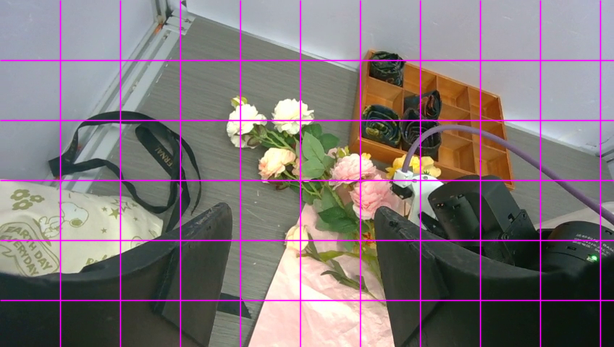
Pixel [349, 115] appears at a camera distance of 66.7 centimeters.
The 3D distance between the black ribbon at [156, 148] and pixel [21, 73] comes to 19.1 centimeters.
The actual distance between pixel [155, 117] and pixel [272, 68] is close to 26.2 centimeters.
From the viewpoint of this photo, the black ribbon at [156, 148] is 52.4 centimeters away.
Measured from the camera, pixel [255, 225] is 51.0 centimeters away.
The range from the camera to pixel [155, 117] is 55.3 centimeters.
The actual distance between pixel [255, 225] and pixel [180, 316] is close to 42.5 centimeters.
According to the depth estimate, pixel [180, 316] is 9.0 centimeters from the camera.
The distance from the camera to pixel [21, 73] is 40.3 centimeters.
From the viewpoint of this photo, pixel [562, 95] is 71.7 centimeters away.
